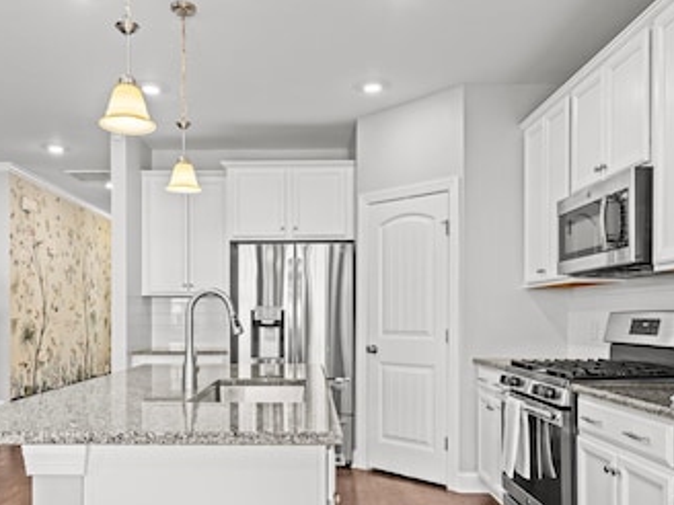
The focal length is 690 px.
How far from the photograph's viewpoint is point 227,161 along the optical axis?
18.6 ft

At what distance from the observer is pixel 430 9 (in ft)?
11.3

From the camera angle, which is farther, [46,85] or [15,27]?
[46,85]

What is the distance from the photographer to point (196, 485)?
1616mm

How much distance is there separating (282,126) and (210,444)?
13.4 ft

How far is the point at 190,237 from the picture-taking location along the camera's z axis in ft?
18.5

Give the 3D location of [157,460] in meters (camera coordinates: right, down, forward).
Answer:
(-0.44, 0.51, 1.62)

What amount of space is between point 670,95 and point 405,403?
2683mm

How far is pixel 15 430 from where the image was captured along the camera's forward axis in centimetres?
148

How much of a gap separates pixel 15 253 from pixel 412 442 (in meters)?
4.37

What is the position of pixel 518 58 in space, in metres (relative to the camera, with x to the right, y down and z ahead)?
(1.02, -1.09, 4.12)

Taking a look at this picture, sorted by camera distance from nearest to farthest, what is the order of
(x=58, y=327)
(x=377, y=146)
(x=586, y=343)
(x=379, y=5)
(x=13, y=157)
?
(x=379, y=5), (x=586, y=343), (x=377, y=146), (x=13, y=157), (x=58, y=327)

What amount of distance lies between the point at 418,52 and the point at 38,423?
3074mm

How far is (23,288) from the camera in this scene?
6785mm

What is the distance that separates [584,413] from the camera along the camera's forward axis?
269 cm

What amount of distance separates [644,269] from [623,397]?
80 centimetres

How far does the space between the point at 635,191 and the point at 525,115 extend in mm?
1829

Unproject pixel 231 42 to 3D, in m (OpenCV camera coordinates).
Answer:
(-0.57, -1.11, 3.79)

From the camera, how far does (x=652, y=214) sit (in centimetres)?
285

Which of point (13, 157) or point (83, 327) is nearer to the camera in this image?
point (13, 157)

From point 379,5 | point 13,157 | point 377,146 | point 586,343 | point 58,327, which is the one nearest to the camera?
point 379,5

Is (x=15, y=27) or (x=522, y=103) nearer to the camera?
(x=15, y=27)

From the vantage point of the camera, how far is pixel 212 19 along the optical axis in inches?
138
